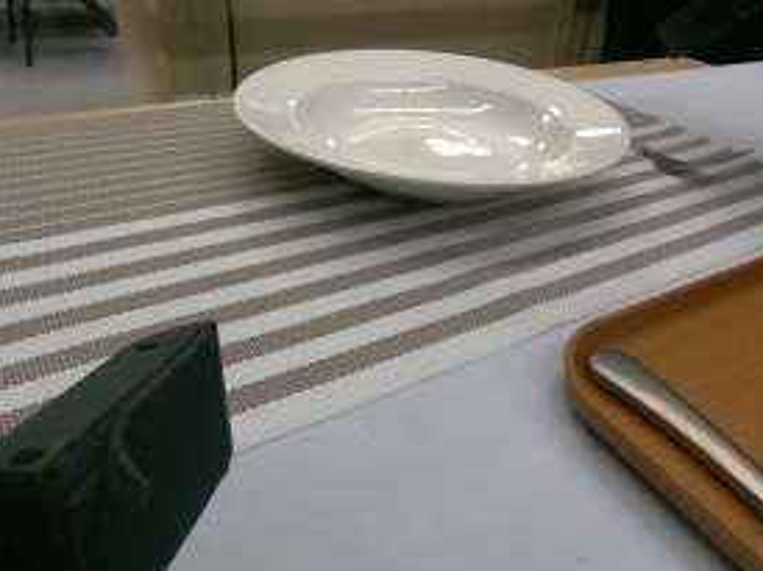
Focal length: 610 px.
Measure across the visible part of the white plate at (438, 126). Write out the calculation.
Real size ≈ 19.9 cm
Edges: (234, 104), (624, 147)
Apparent size = sqrt((624 - 234)^2 + (147 - 104)^2) = 392 px
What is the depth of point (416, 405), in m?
0.198
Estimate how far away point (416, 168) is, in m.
0.331
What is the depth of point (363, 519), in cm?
16.3
